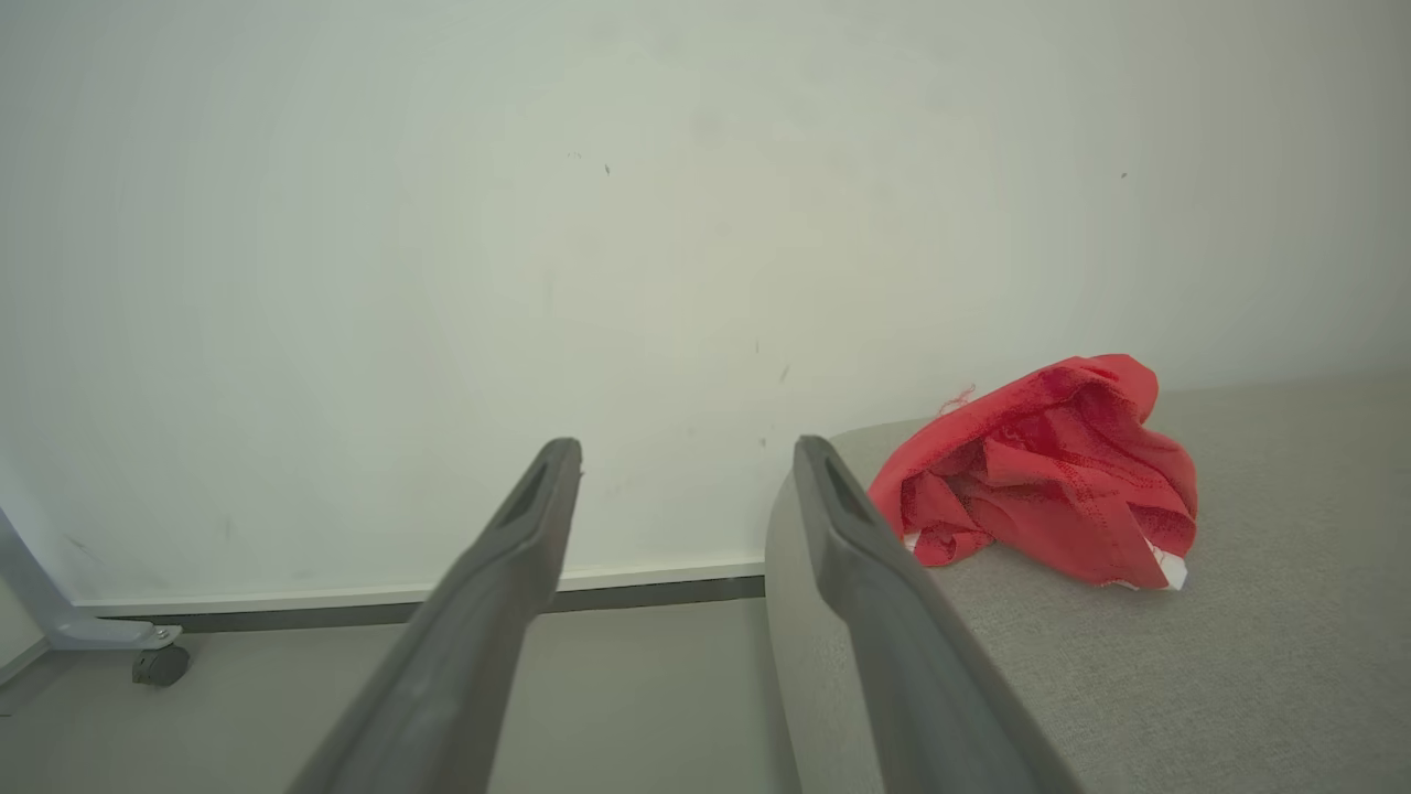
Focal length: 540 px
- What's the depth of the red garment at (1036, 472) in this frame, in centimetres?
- 28.4cm
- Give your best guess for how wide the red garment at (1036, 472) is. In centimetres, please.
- 10.6cm
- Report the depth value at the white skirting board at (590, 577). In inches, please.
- 29.9in
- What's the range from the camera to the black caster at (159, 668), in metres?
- 0.695m
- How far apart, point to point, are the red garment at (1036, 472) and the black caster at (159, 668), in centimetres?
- 105.8cm
